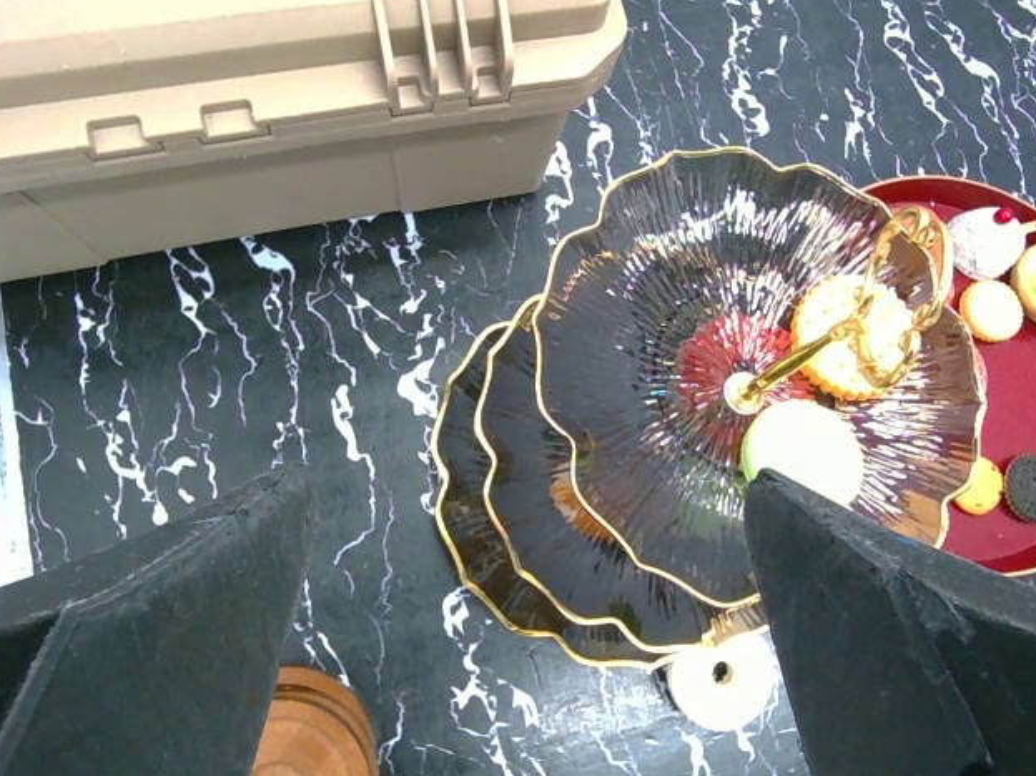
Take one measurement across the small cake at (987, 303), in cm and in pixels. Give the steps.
Actual size ≈ 4.9 cm
Edge pixels: (974, 283), (1009, 338)
Size in pixels = √((1009 - 974)² + (338 - 283)²) = 65 px
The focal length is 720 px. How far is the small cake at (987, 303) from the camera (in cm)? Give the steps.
Depth = focal length × actual size / size in pixels = 720 × 4.9 / 65 = 54.3 cm
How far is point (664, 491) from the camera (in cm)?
24.0
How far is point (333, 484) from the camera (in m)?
0.478
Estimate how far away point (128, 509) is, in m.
0.459
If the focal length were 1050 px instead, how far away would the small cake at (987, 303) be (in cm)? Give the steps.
Depth = focal length × actual size / size in pixels = 1050 × 4.9 / 65 = 79.2 cm
